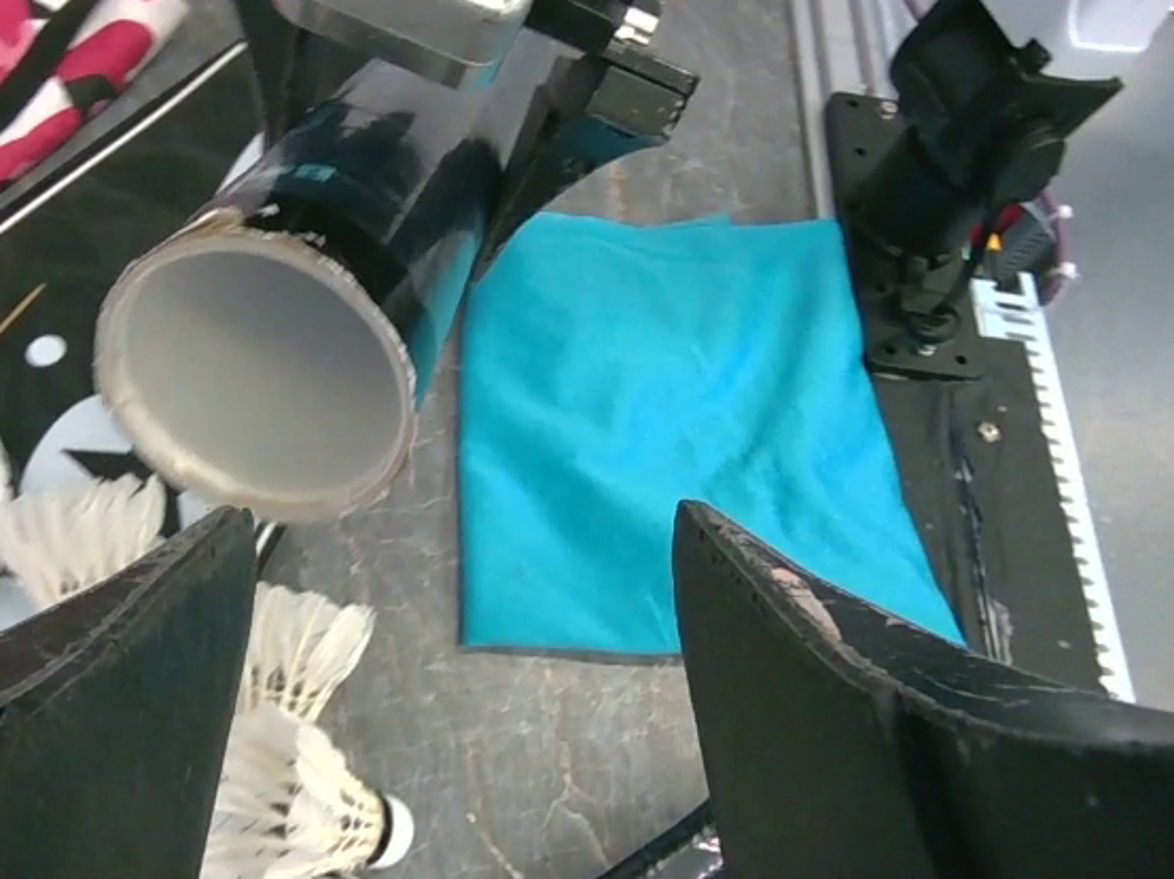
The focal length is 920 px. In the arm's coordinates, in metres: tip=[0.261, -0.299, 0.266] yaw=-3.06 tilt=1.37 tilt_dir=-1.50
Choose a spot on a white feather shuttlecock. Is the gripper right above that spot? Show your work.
White feather shuttlecock: pixel (66, 534)
Spot straight below the gripper: (424, 751)
Gap right in the picture ~ -0.134 m
Gap up in the picture ~ 0.065 m
Picture right, in the arm's axes = (cos(yaw), sin(yaw)) = (cos(-3.06), sin(-3.06)) = (-0.997, -0.082)
Picture up, in the arm's axes = (-sin(yaw), cos(yaw)) = (0.082, -0.997)
Move = gap right * picture right + gap up * picture up = -0.134 * (-0.997, -0.082) + 0.065 * (0.082, -0.997) = (0.139, -0.054) m
Goal = tip + move = (0.261, -0.299) + (0.139, -0.054) = (0.400, -0.353) m
Distance to move = sqrt(0.139**2 + (-0.054)**2) = 0.149 m
Lined up (within 0.02 m)? 0.149 >= 0.02, so no
